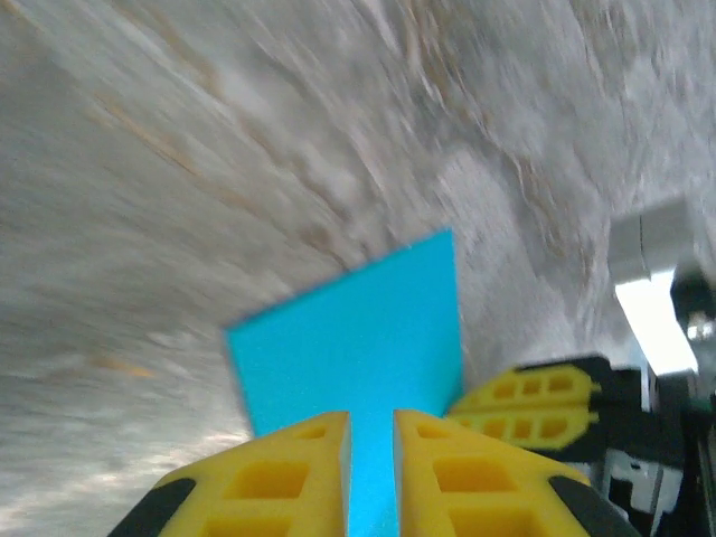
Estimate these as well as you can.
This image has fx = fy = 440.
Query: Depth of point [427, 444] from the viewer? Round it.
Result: About 7 cm.
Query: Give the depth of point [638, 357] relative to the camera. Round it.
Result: About 39 cm.
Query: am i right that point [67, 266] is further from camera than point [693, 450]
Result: No.
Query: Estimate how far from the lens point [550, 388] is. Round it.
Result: About 18 cm.
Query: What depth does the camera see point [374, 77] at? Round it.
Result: About 13 cm.
